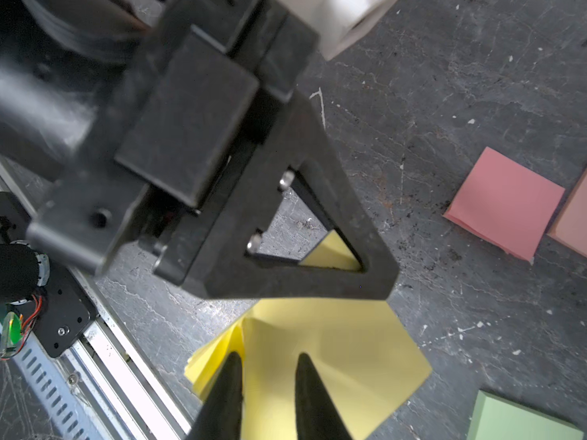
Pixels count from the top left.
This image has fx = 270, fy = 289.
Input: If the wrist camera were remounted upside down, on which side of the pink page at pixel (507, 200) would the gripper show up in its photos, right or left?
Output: right
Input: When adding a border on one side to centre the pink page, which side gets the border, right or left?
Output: right
